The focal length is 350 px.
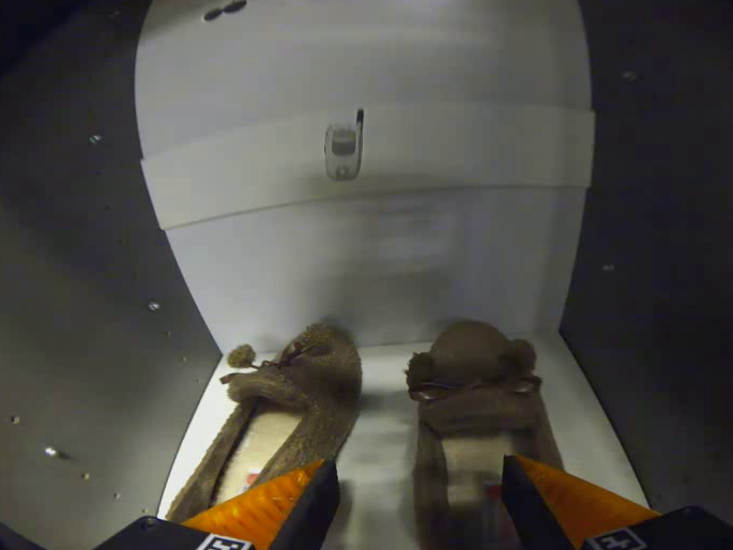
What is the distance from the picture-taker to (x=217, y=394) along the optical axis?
288mm

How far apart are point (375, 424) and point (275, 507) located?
0.462ft

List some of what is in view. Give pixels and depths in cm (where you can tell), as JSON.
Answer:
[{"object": "shoe cabinet", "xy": [49, 295]}, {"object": "white shelf", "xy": [382, 433], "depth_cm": 22.0}]

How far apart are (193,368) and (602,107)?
0.408 metres

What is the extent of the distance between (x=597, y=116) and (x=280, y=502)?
31.4cm

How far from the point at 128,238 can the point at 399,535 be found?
0.969ft

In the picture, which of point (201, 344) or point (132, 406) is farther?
point (201, 344)

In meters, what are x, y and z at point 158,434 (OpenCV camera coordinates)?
(-0.171, 0.133, 0.214)

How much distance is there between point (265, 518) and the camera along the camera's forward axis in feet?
0.295

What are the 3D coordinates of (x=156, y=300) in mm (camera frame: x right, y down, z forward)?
(-175, 17, 253)

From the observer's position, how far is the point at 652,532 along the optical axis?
0.142 feet

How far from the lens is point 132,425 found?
0.626 ft

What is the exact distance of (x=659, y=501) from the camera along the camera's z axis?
0.113 m

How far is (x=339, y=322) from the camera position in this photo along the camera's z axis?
308 millimetres

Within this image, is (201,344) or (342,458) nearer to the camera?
(342,458)

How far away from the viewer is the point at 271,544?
0.242 feet

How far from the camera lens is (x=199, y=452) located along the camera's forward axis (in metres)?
0.226
